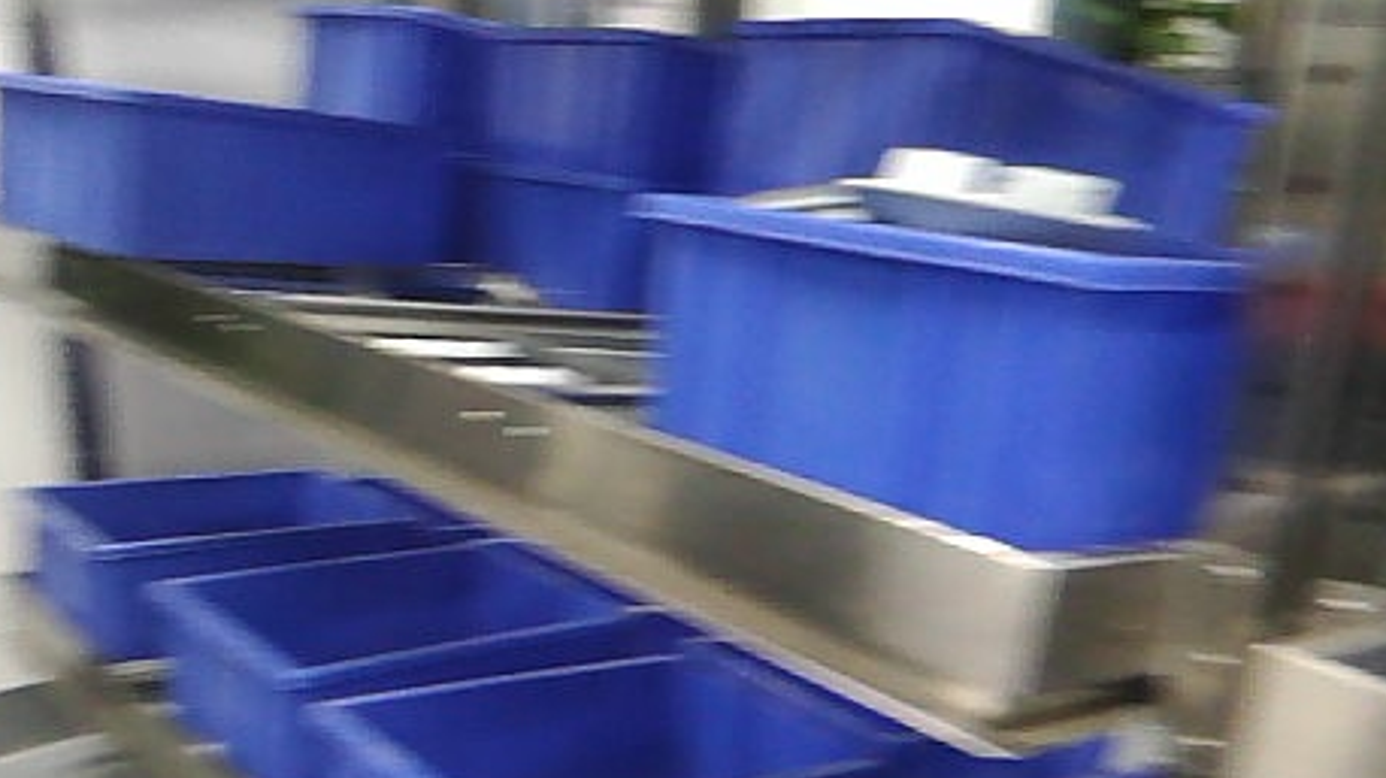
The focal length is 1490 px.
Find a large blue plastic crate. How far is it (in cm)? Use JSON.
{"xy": [1024, 395], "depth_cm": 76.7}
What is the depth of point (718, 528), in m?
0.888
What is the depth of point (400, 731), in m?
1.541
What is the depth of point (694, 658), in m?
1.648
